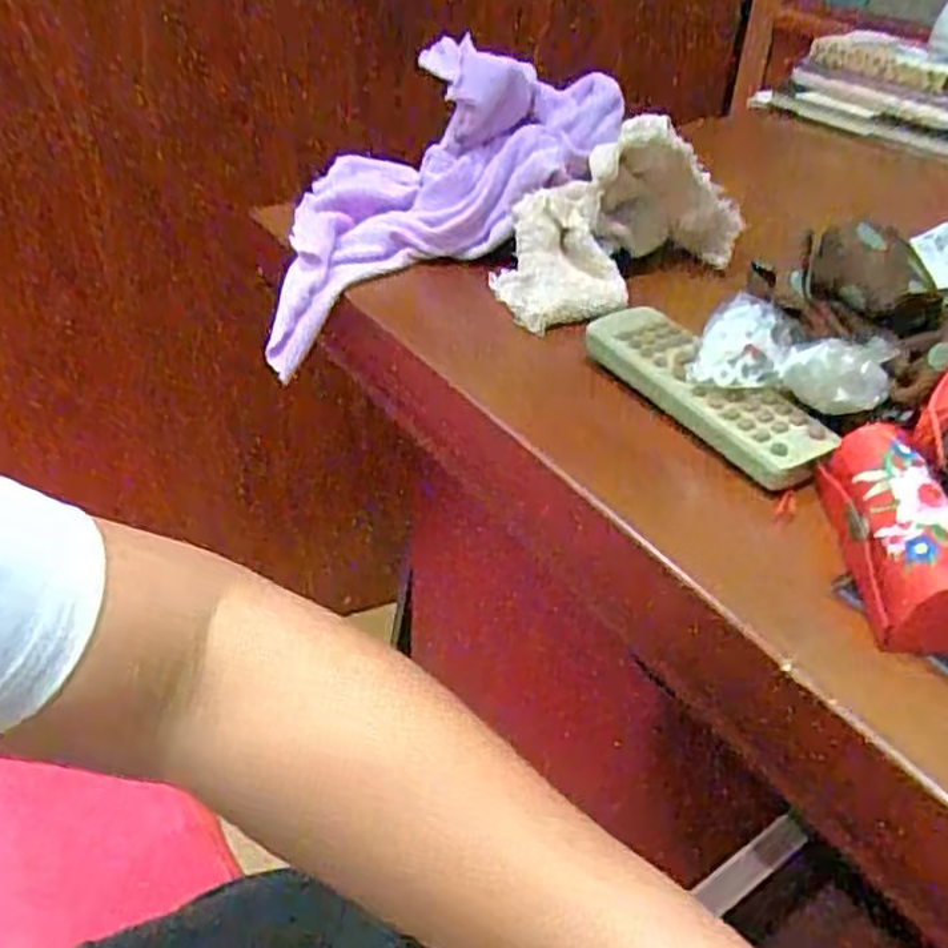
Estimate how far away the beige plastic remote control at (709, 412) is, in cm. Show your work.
Opposite edges: (597, 318), (811, 478)
True size across the view ≈ 11.5 cm
Size in pixels = √((811 - 597)² + (478 - 318)²) = 267 px
Focal length ≈ 890 px
Depth = focal length · true size / size in pixels = 890 · 11.5 / 267 = 38.3 cm
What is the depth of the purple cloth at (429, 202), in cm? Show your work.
Opposite edges: (271, 370), (606, 74)
True size across the view ≈ 24.9 cm
Size in pixels = √((606 - 271)² + (370 - 74)²) = 447 px
Depth = focal length · true size / size in pixels = 890 · 24.9 / 447 = 49.6 cm
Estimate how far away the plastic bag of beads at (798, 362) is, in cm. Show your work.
Opposite edges: (701, 334), (891, 382)
True size across the view ≈ 8.0 cm
Size in pixels = √((891 - 701)² + (382 - 334)²) = 196 px
Depth = focal length · true size / size in pixels = 890 · 8.0 / 196 = 36.3 cm
